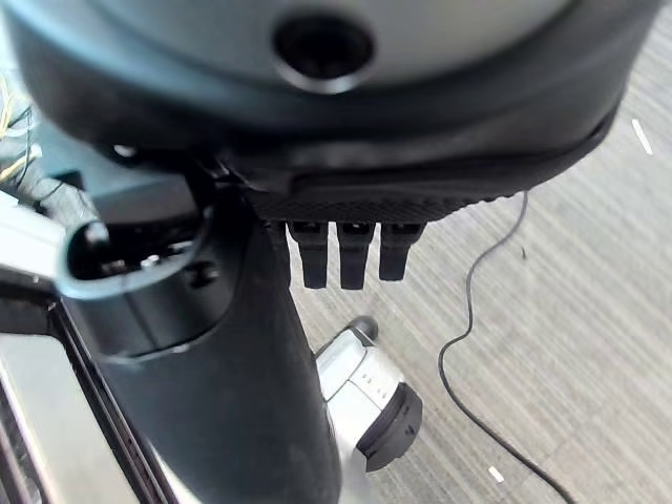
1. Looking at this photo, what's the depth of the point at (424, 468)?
Around 0.580 meters.
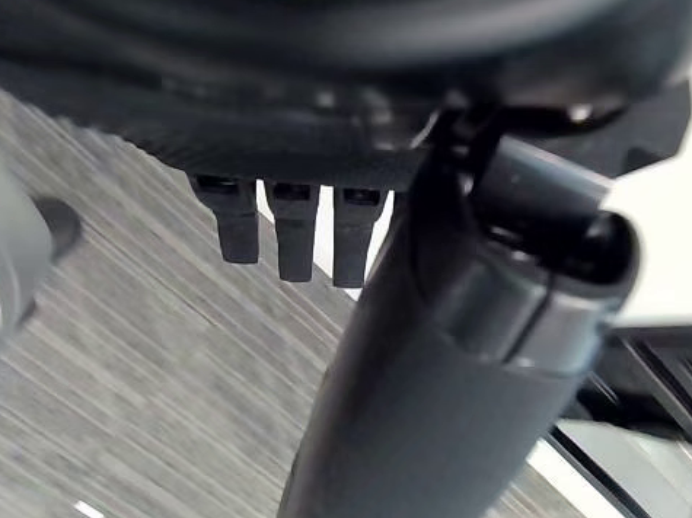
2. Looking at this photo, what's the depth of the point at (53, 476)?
Around 0.511 meters.
